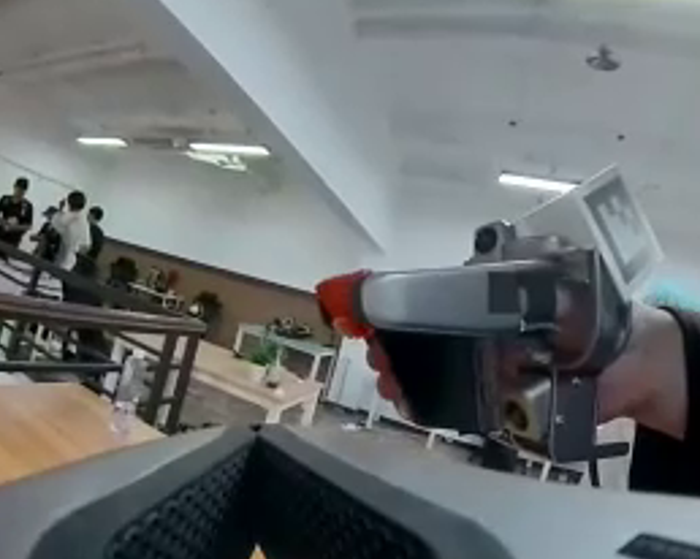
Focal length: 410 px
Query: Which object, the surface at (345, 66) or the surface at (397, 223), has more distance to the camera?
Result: the surface at (397, 223)
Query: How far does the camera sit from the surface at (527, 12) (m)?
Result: 2.23 m
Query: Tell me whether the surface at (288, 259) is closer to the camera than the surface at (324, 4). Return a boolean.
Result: false
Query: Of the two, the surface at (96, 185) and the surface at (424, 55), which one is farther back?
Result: the surface at (96, 185)
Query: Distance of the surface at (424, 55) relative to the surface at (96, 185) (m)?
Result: 5.46 m
